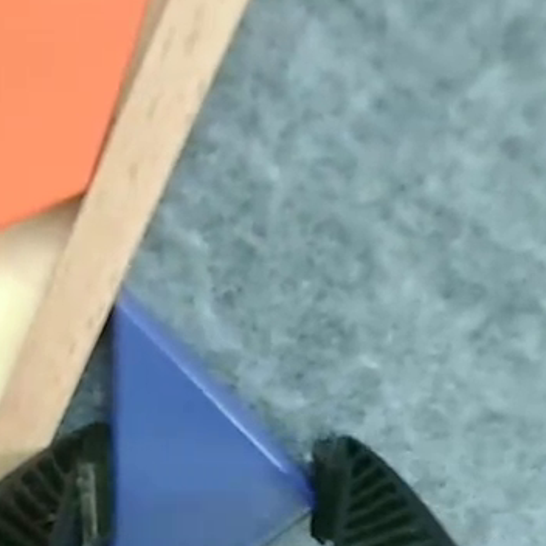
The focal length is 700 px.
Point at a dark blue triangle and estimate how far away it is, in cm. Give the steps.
Pixel: (177, 478)
Endpoints: (112, 472), (309, 474)
Size in pixels = sqrt((309 - 112)**2 + (474 - 472)**2) = 197 px
Physical size ~ 3.1 cm
Depth = focal length * physical size / size in pixels = 700 * 3.1 / 197 = 11.0 cm
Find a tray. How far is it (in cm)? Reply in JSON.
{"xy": [124, 207], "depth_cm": 9.8}
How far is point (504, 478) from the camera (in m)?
0.123
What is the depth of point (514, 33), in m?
0.100
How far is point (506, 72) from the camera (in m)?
0.101
